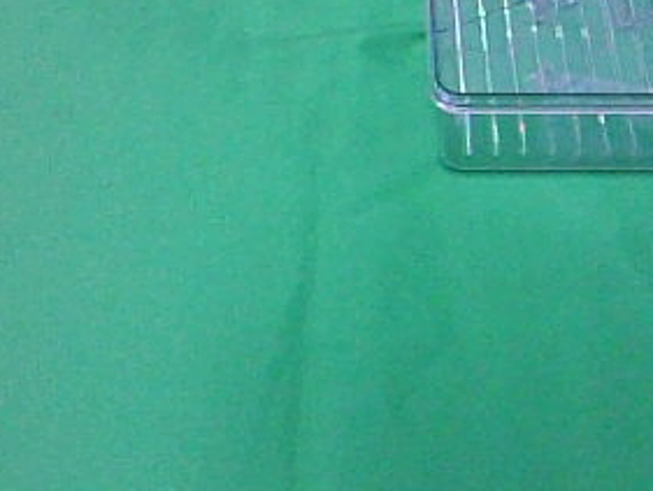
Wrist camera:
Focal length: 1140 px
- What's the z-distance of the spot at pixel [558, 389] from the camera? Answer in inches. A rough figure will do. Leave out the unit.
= 15
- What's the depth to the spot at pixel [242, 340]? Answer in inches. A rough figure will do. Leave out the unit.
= 16
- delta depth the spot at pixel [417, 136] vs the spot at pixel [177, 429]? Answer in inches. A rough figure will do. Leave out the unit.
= 3
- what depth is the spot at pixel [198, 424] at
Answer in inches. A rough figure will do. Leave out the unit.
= 15
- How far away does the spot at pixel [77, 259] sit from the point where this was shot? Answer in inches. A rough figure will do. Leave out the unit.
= 17
